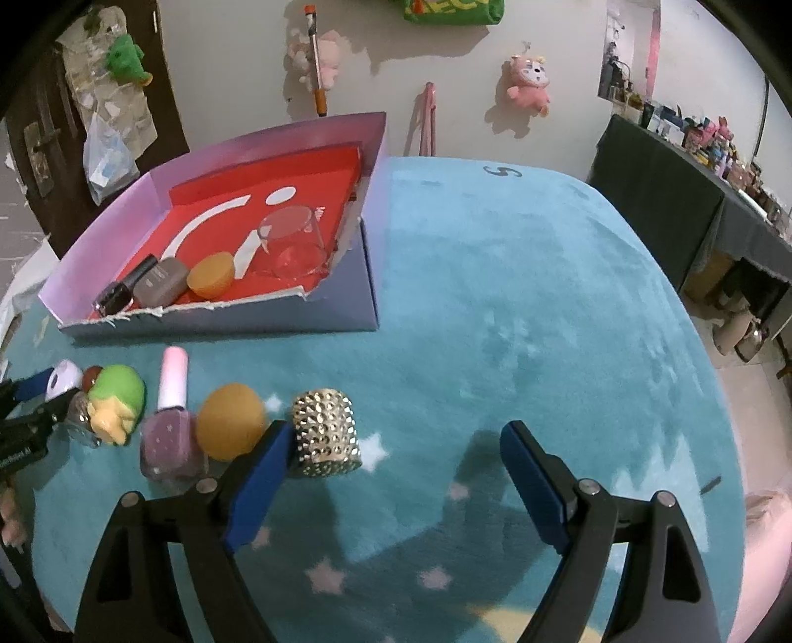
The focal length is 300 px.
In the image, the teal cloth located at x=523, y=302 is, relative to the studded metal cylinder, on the right.
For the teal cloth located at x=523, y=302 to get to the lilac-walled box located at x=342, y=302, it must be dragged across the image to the left.
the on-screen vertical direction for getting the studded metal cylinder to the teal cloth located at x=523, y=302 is up
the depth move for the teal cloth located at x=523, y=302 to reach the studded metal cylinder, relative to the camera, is closer
